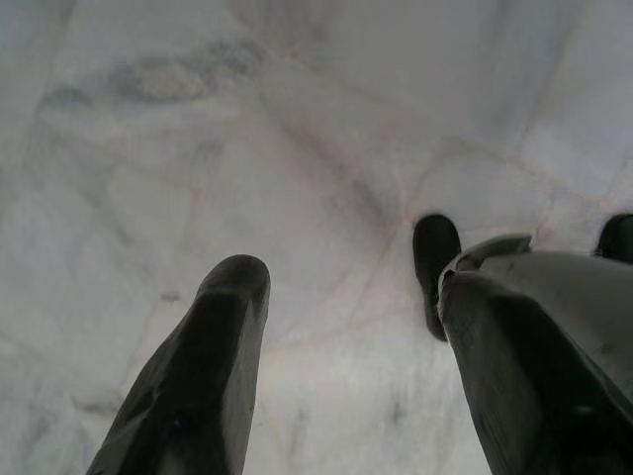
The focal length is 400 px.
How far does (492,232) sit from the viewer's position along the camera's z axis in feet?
2.029

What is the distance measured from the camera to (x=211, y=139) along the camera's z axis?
648mm

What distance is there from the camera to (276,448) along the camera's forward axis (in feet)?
2.242

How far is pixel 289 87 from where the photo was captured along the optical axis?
2.057 ft

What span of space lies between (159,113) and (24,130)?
248 millimetres

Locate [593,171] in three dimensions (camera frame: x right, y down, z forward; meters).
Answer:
(0.409, -0.097, 0.597)

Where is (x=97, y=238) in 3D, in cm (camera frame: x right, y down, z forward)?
(-38.2, 0.4, 68.9)

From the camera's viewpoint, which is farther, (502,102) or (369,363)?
(369,363)

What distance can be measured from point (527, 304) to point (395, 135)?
57.3cm

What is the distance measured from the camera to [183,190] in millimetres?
662

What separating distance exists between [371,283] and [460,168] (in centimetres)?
22.4

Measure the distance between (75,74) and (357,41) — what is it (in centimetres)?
46.7

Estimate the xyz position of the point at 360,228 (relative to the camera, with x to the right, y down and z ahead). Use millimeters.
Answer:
(64, -13, 636)

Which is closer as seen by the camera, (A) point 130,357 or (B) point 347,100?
(B) point 347,100

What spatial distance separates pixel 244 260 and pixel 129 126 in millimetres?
666

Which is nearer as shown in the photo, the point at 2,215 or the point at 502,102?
the point at 502,102

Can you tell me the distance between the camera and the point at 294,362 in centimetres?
66.8

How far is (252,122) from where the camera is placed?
25.14 inches

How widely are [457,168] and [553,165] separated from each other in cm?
14.1

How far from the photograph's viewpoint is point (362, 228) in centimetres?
63.6

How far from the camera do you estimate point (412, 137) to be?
0.615m
